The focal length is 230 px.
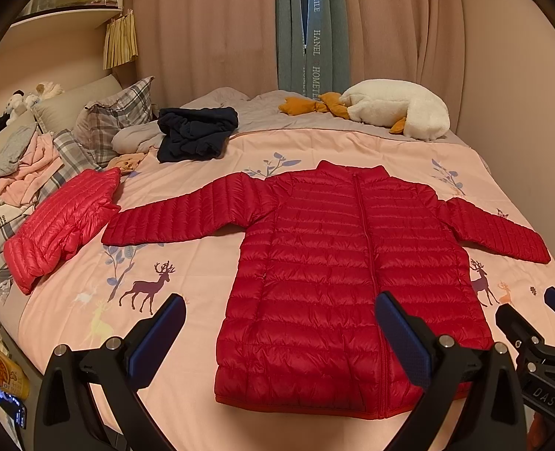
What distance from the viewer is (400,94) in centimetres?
69.4

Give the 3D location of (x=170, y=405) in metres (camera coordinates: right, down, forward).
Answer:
(-0.137, 0.225, 0.194)

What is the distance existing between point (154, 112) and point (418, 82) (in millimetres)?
1736

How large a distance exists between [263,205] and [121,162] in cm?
69.4

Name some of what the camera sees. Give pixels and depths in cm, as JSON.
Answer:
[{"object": "pink bed", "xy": [196, 359], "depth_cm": 25.1}, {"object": "big red jacket", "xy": [343, 281], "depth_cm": 31.2}]

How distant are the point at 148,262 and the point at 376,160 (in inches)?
27.64

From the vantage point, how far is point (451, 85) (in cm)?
97.9

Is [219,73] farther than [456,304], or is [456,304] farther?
[219,73]

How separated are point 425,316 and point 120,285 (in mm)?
511

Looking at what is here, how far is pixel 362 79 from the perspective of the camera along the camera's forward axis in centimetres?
114.9

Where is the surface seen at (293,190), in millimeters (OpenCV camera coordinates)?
(35, -80, 509)

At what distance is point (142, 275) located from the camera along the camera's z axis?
0.37 m

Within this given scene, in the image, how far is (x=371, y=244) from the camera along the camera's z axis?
36.4 centimetres

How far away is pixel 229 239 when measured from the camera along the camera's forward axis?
433 mm

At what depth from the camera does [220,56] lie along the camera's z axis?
1.15m

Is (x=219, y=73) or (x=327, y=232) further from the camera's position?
(x=219, y=73)

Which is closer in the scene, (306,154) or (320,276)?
(320,276)

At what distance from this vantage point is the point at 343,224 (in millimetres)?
413
